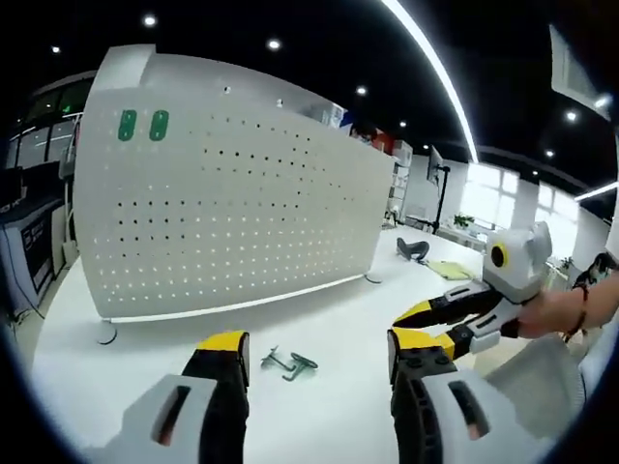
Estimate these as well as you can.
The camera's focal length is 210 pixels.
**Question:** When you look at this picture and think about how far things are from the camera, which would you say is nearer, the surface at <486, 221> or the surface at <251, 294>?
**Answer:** the surface at <251, 294>

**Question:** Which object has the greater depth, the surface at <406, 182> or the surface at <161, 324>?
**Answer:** the surface at <406, 182>

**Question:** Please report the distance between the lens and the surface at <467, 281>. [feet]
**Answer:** 2.2 ft

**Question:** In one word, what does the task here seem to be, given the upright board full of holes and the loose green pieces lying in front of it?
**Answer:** Hanging

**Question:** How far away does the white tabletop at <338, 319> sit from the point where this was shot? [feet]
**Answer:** 1.3 ft

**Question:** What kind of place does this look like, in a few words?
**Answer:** A bright office or lab

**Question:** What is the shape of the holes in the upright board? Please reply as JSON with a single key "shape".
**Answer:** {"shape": "round"}

